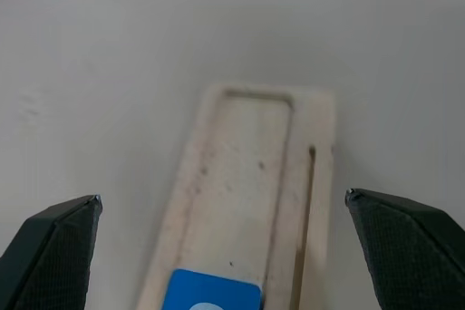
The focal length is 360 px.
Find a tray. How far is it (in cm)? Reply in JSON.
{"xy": [244, 93], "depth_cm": 16.7}
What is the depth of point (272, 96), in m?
0.165
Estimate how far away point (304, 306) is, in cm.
11.5
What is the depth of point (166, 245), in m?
0.135
